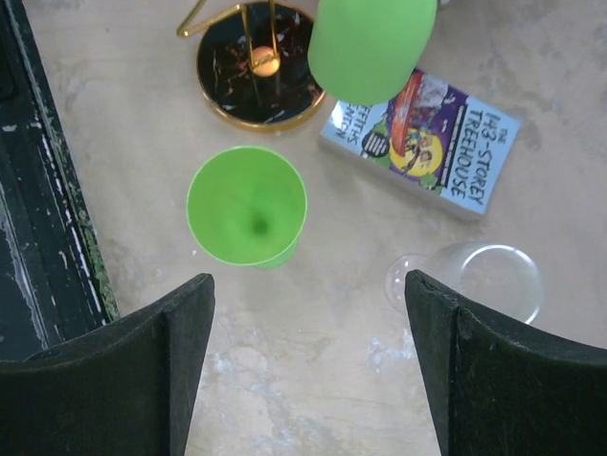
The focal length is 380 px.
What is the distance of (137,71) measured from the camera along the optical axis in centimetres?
44.4

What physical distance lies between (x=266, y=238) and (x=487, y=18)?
0.397 m

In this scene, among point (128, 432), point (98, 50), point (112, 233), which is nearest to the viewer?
point (128, 432)

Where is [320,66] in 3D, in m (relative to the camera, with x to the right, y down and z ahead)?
(0.012, -0.117, 0.273)

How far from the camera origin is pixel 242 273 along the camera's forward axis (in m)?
0.416

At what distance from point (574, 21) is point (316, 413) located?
0.571 metres

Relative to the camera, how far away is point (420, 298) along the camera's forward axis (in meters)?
0.126

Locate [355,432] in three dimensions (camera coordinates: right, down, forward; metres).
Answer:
(0.056, 0.219, 0.396)

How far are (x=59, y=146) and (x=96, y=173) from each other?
0.175ft

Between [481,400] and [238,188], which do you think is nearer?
[481,400]

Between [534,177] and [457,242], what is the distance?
12.6 centimetres

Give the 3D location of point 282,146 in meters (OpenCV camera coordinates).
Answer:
(-0.024, -0.094, 0.437)

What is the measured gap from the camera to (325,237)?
424mm

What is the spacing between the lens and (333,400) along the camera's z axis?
40.0cm

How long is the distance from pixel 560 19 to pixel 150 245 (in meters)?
0.573

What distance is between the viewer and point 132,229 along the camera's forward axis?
16.52 inches

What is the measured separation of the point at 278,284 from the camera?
1.363 feet

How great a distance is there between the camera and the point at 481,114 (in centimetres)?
42.7

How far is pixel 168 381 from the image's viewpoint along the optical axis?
0.336 feet

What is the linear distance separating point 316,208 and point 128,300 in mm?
229

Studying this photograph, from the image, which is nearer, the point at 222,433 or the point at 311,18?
the point at 222,433

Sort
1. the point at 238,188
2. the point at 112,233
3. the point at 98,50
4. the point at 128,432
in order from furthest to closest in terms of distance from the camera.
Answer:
1. the point at 98,50
2. the point at 112,233
3. the point at 238,188
4. the point at 128,432
